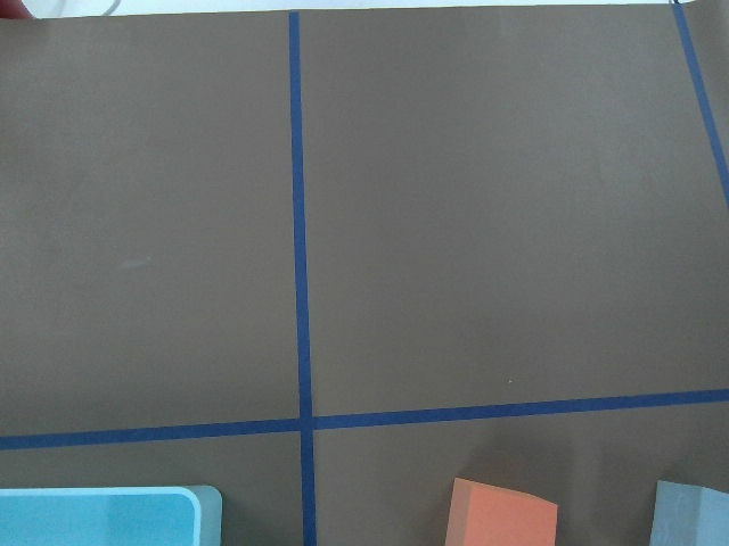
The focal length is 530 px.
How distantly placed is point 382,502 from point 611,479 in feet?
0.604

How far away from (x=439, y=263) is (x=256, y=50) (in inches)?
10.77

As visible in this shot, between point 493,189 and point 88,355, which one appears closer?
point 88,355

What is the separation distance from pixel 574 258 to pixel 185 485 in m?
0.376

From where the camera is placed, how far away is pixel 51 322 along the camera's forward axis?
0.437 meters

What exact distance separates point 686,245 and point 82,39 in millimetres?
600

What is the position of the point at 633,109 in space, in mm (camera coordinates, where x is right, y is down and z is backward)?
(262, -161, -513)

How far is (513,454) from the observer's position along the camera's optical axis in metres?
0.424

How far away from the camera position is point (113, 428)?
0.417 meters

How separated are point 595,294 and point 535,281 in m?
0.053

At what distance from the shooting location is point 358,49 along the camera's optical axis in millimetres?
519

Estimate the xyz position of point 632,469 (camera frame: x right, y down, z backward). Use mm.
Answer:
(216, 156, -424)

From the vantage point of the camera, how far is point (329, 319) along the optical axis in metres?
0.447

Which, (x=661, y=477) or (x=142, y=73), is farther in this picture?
(x=142, y=73)

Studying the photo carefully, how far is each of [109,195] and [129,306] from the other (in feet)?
0.344

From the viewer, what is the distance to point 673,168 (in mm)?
497

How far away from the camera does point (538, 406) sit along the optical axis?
17.12 inches

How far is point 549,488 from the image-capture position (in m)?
0.418

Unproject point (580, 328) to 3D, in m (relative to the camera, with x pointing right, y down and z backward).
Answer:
(0.185, 0.045, -0.454)

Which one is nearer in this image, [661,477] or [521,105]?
[661,477]

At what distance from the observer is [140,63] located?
50.5cm
